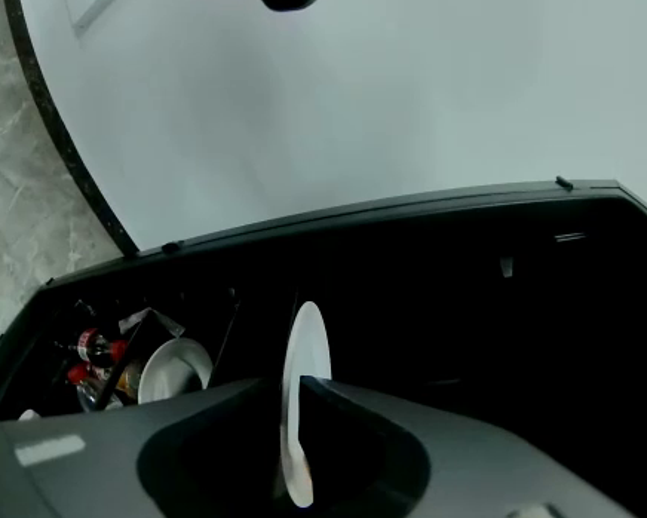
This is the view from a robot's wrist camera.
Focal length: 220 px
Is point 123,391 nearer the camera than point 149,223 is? Yes
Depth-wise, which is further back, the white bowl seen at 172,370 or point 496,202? white bowl seen at 172,370
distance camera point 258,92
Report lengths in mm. 333
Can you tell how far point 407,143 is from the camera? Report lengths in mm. 381
